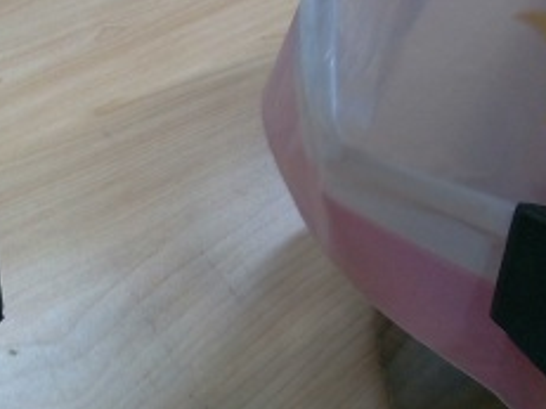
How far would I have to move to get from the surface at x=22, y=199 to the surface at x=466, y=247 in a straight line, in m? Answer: 0.204 metres
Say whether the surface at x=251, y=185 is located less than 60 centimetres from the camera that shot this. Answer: yes
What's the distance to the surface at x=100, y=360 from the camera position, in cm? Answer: 20.1 centimetres
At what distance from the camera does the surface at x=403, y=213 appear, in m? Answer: 0.128 metres
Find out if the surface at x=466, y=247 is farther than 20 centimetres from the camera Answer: no
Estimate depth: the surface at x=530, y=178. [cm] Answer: 11.0 centimetres
